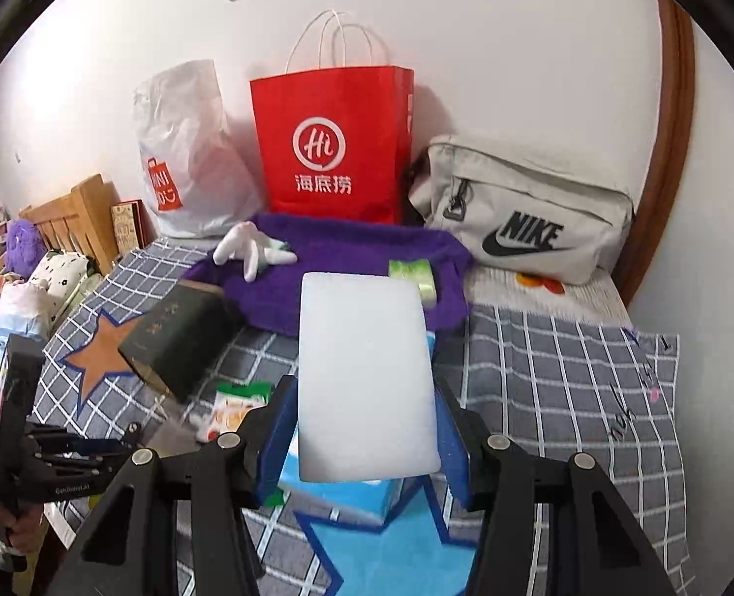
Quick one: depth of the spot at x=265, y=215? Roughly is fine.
0.48 m
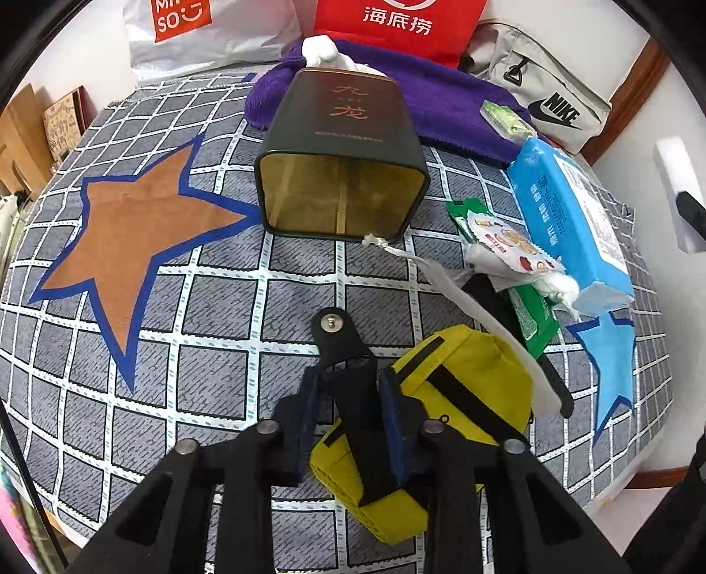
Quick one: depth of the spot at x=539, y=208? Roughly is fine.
0.18 m
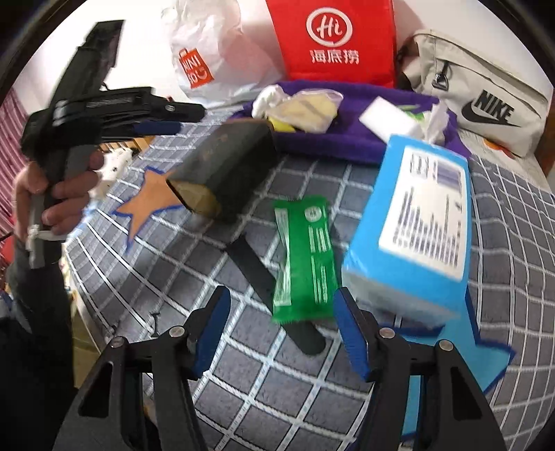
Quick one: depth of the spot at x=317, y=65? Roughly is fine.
0.32 m
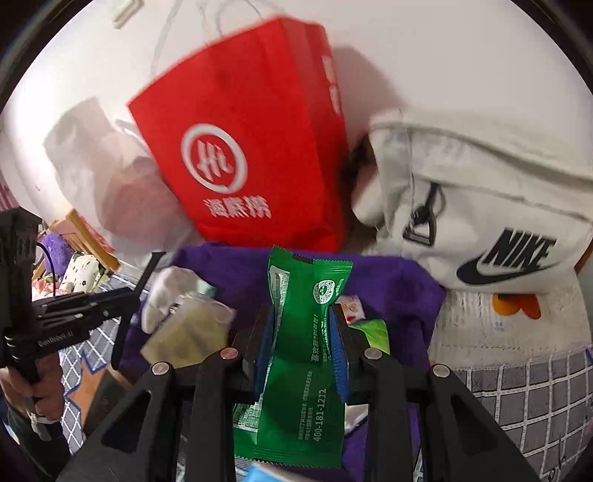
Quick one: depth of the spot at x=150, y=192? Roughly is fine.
0.29 m
